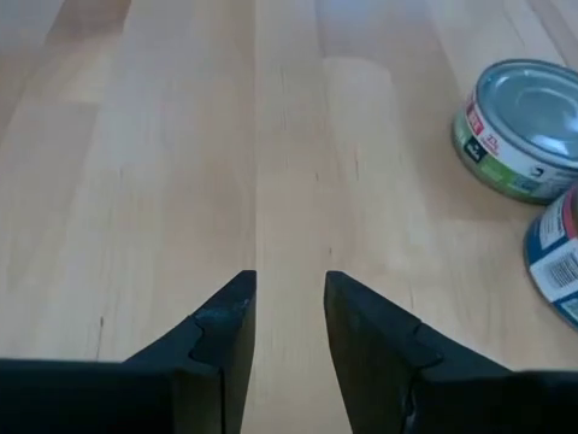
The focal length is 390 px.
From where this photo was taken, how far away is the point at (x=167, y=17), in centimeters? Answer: 27.0 cm
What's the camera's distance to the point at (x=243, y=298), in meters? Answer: 0.084 m
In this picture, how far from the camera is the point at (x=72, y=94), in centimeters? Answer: 22.0 cm
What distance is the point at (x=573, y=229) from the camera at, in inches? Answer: 6.9 in
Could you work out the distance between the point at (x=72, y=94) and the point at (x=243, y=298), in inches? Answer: 7.9 in
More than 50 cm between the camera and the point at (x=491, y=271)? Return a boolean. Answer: False
